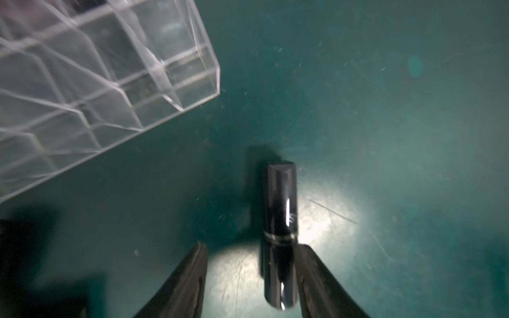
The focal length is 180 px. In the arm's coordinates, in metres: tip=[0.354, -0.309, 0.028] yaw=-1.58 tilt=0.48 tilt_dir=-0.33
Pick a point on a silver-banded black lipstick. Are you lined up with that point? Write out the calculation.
Silver-banded black lipstick: pixel (280, 213)
Spot straight below the gripper: (248, 241)
Offset right in the image: about 0.015 m
Offset up in the image: about 0.020 m
Image right, in the arm's axes = (cos(yaw), sin(yaw)) = (cos(-1.58), sin(-1.58)) = (-0.009, -1.000)
Image up, in the arm's axes = (-sin(yaw), cos(yaw)) = (1.000, -0.009)
Move = offset right * image right + offset up * image up = 0.015 * (-0.009, -1.000) + 0.020 * (1.000, -0.009) = (0.020, -0.015) m
New position = tip + move = (0.354, -0.309) + (0.020, -0.015) = (0.374, -0.324) m
Distance to move = sqrt(0.020^2 + (-0.015)^2) = 0.025 m
Lined up (within 0.02 m)? 0.025 >= 0.02, so no
